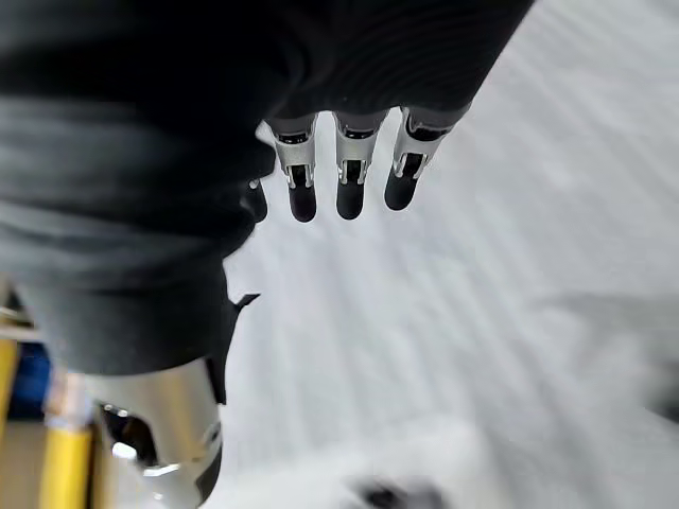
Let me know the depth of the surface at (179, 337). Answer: 0.064 metres.
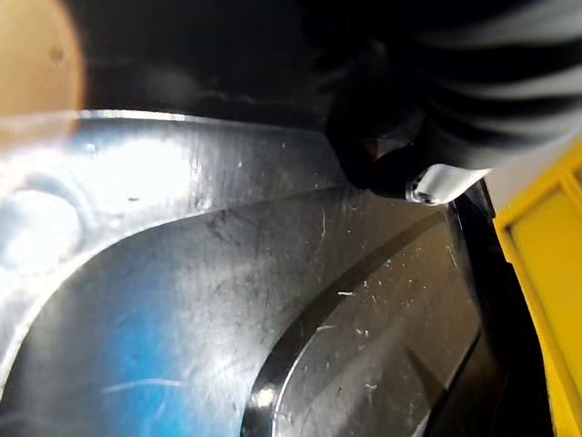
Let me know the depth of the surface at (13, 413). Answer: 0.047 metres.
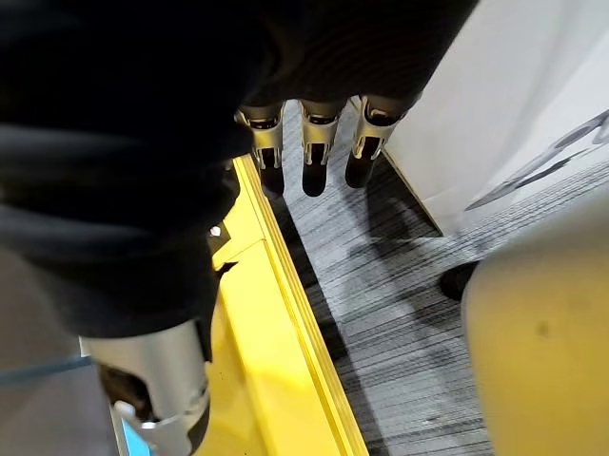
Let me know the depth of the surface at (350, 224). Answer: 0.616 metres.
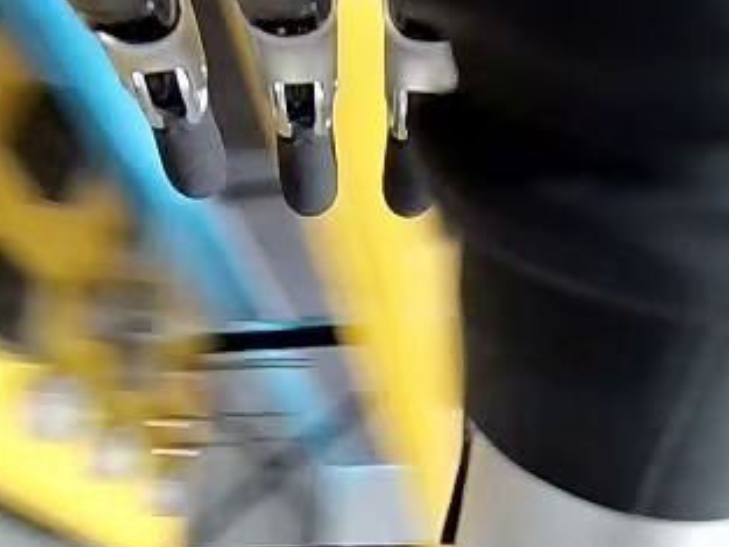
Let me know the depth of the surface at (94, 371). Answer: 0.887 metres.
